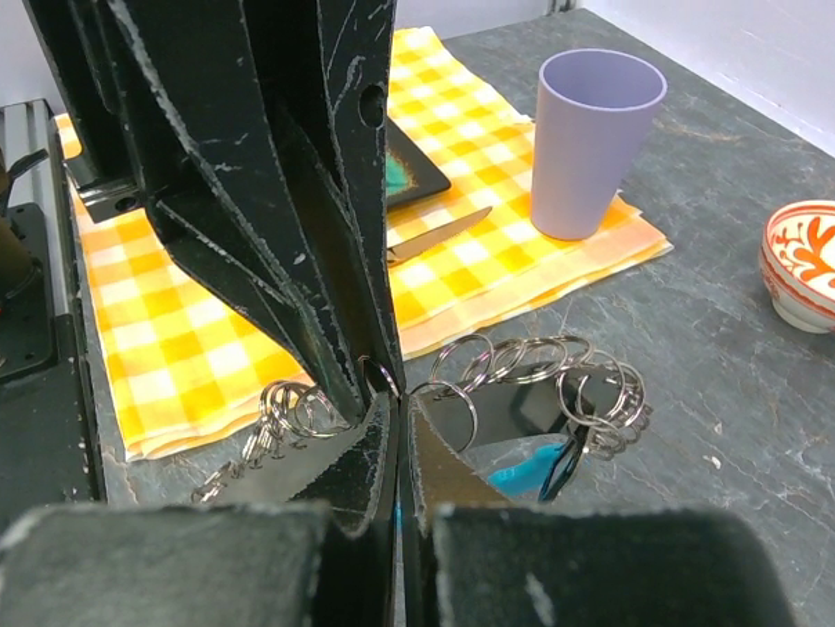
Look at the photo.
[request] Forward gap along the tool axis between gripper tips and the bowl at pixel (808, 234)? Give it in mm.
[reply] 241 millimeters.
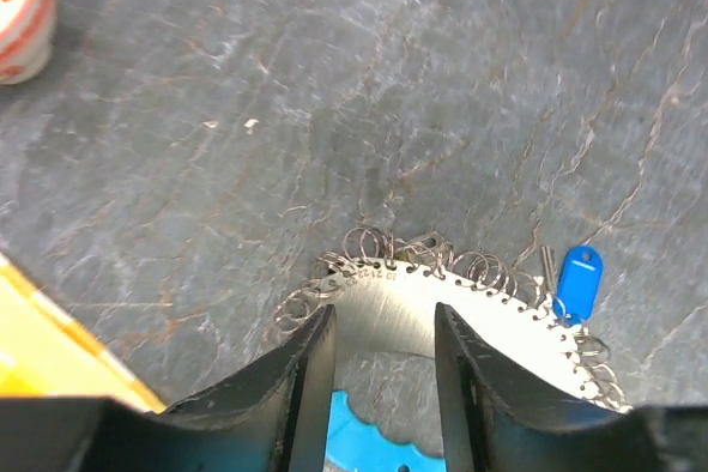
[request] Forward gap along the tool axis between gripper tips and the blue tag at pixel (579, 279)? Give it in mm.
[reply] 84 millimeters.
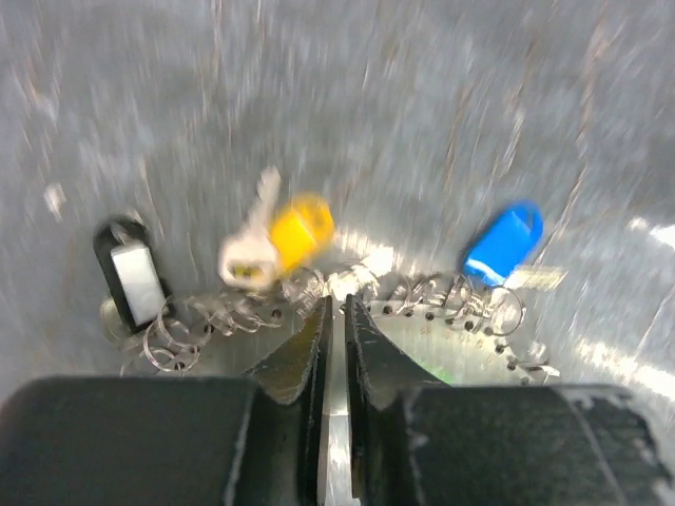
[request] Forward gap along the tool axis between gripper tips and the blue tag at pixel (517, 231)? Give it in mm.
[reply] 52 millimeters.
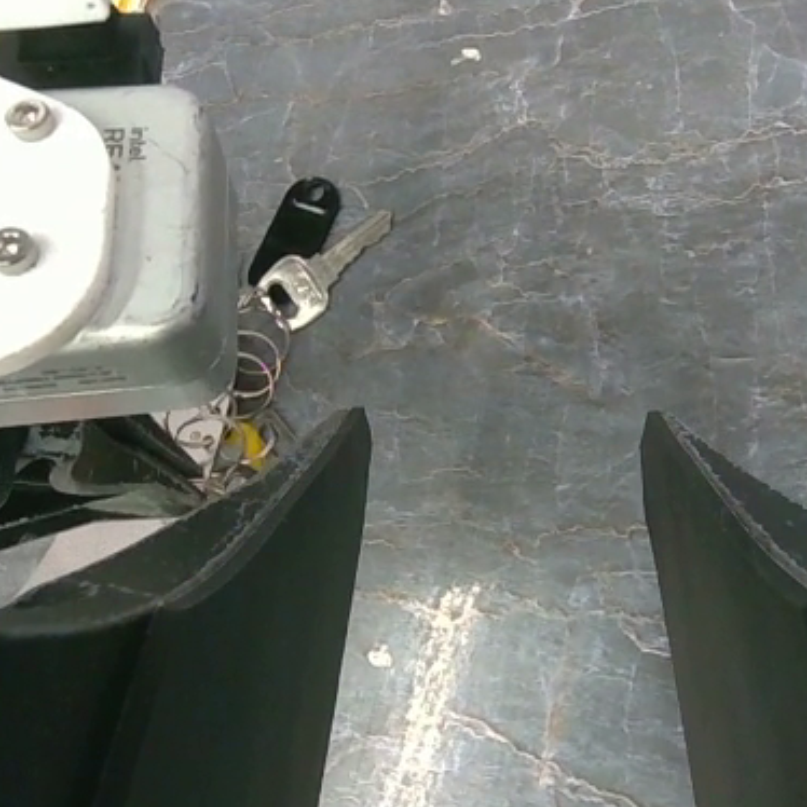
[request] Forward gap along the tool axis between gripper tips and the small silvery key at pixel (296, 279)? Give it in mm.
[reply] 115 millimeters.
